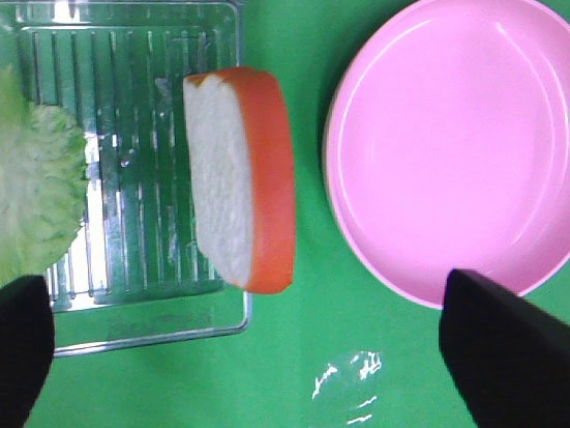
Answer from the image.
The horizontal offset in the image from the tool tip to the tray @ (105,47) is 8.2 cm to the left.
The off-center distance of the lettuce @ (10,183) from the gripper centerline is 12.3 cm to the left.
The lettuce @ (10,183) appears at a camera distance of 27.5 cm.
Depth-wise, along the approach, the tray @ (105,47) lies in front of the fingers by 21.6 cm.
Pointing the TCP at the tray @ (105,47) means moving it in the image up.
